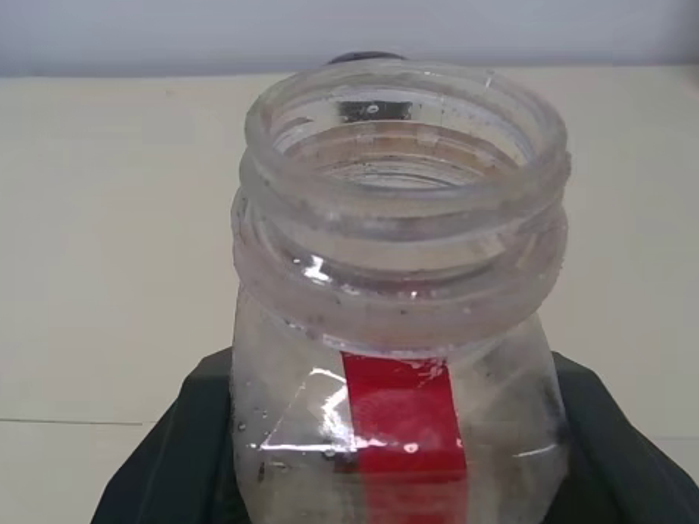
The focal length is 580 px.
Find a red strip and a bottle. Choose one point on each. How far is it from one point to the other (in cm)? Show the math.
Red strip: pixel (410, 457), depth: about 5.8 cm
Bottle: pixel (348, 310), depth: about 6.0 cm
Difference across the image: about 1.6 cm
Depth difference = 6.0 - 5.8 = 0.2 cm
Straight-line distance = sqrt(difference across the image^2 + depth difference^2) = sqrt(1.6^2 + 0.2^2) = 1.6 cm
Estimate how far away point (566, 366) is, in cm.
7.7
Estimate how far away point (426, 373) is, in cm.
6.2
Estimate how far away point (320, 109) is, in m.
0.071
